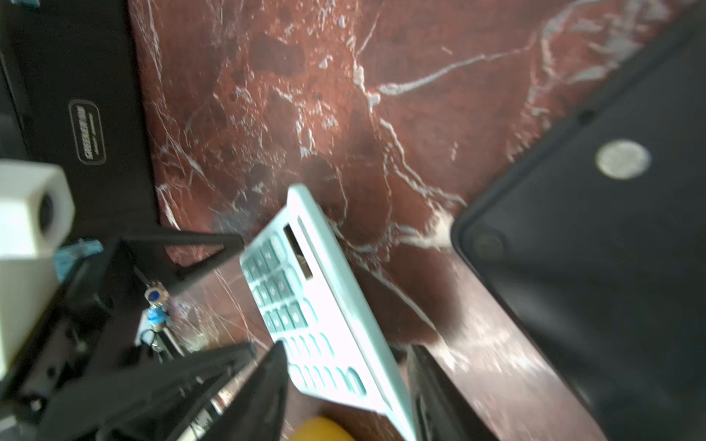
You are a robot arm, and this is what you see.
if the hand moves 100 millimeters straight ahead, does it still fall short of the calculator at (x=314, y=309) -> no
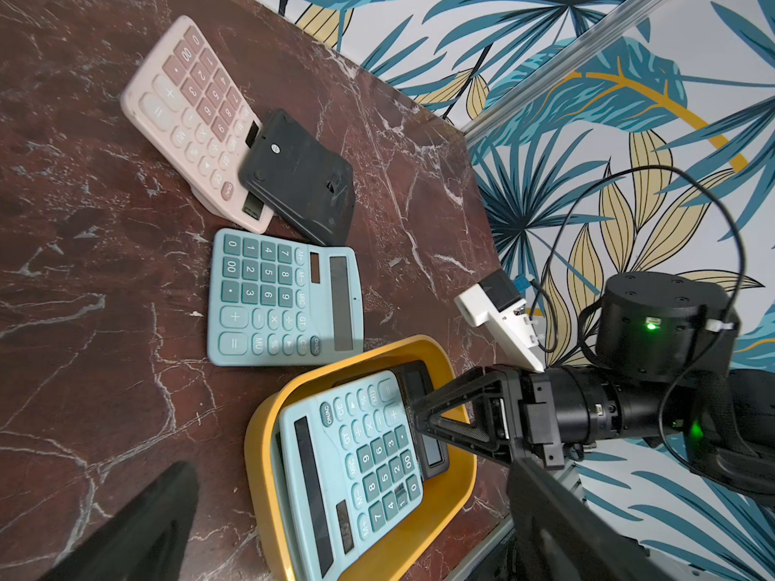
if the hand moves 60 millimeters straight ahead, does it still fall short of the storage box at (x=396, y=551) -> yes
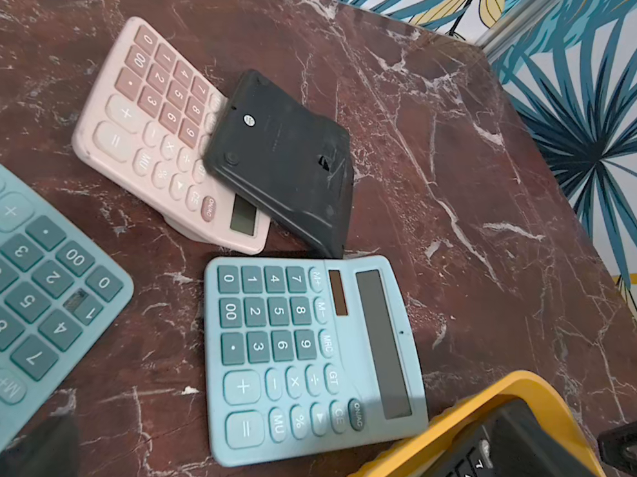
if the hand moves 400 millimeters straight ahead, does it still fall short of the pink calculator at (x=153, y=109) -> no
